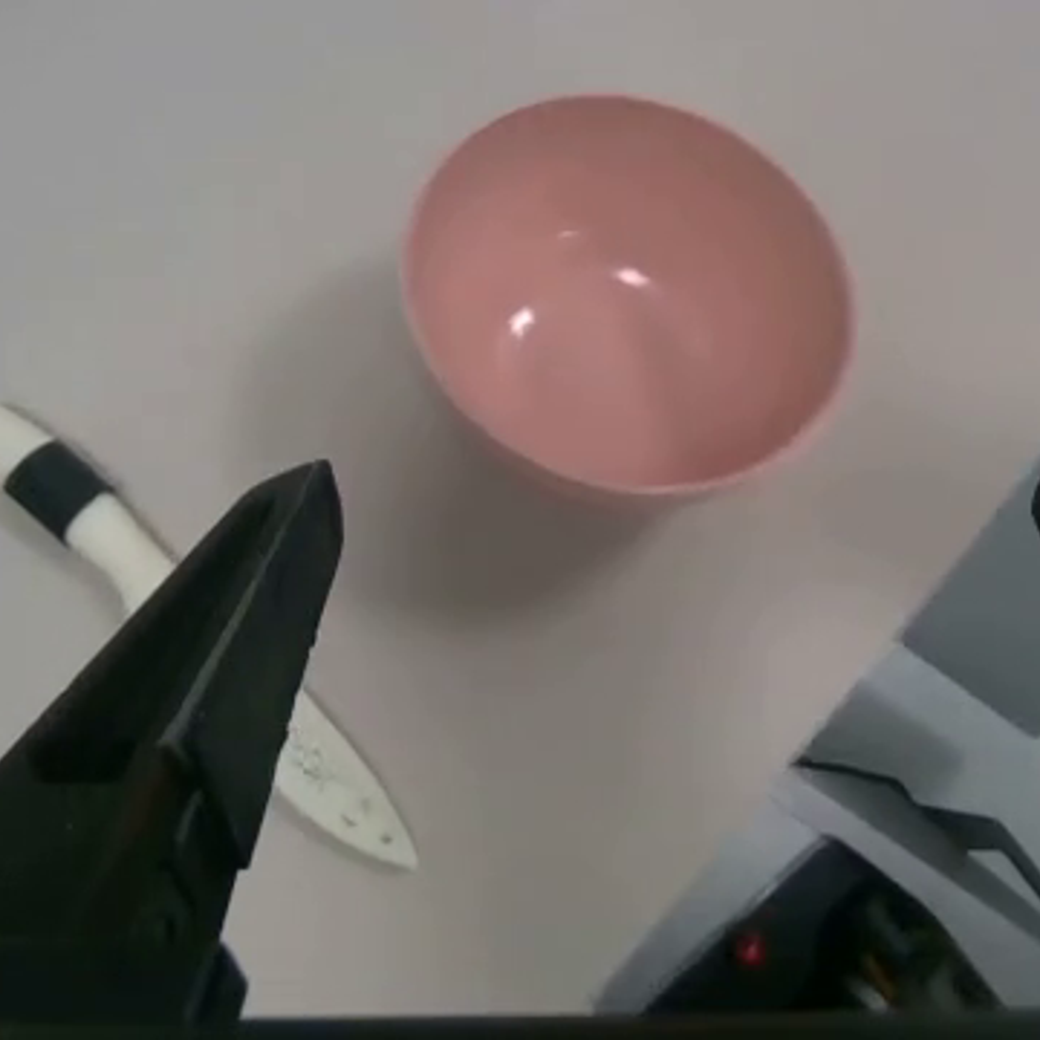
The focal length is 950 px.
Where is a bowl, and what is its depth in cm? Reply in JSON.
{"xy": [628, 290], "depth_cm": 36.9}
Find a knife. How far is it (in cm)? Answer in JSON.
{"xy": [330, 781], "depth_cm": 29.0}
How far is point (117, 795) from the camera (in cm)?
7.4
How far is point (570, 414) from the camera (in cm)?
35.8
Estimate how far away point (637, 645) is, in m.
0.33
